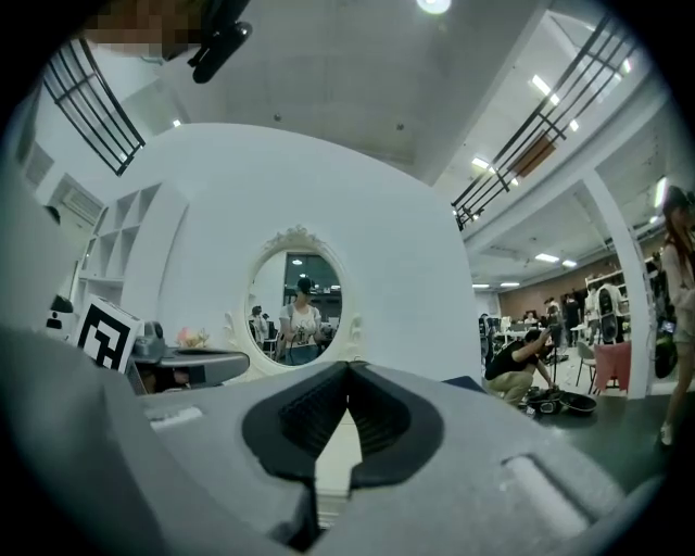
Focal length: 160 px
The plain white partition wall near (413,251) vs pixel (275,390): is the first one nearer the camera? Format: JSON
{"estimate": false}
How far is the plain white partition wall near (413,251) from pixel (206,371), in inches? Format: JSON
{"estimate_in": 38.2}
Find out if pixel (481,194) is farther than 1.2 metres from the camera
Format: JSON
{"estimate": true}
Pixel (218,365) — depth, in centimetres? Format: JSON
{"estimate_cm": 13.7}
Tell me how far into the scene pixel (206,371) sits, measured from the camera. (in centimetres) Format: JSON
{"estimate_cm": 12.4}
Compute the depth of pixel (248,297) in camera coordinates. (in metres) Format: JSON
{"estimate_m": 0.724}
